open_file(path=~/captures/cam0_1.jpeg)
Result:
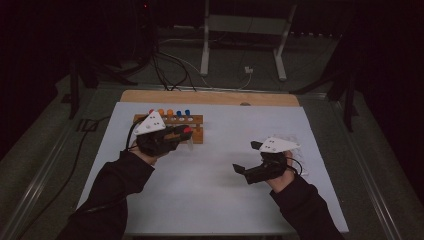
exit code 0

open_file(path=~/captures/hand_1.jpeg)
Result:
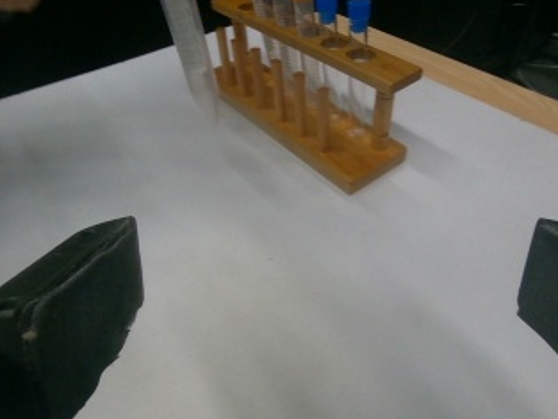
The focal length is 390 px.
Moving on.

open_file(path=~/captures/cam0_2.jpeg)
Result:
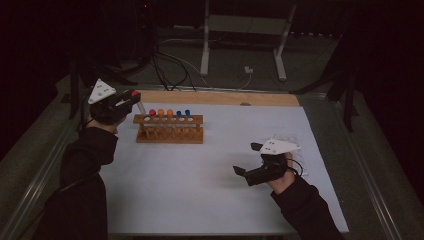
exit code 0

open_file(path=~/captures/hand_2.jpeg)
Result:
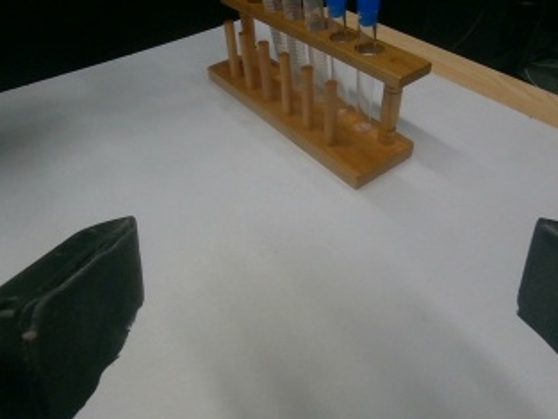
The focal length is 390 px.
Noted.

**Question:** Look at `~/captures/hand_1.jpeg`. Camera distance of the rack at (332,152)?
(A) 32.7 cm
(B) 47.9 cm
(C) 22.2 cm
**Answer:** (A) 32.7 cm

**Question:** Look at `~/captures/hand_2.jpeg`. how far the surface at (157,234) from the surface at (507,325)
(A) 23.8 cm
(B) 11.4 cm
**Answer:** (A) 23.8 cm

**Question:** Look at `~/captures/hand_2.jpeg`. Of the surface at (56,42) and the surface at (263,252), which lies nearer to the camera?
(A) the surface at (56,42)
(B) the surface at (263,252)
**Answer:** (B) the surface at (263,252)

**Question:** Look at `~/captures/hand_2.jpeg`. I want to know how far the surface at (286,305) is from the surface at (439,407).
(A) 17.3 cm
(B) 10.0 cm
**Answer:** (B) 10.0 cm

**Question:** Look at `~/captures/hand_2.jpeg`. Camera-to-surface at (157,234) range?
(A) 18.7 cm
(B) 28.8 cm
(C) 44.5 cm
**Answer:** (B) 28.8 cm

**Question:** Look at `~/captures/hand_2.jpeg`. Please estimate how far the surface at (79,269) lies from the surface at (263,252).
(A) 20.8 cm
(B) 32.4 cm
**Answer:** (A) 20.8 cm

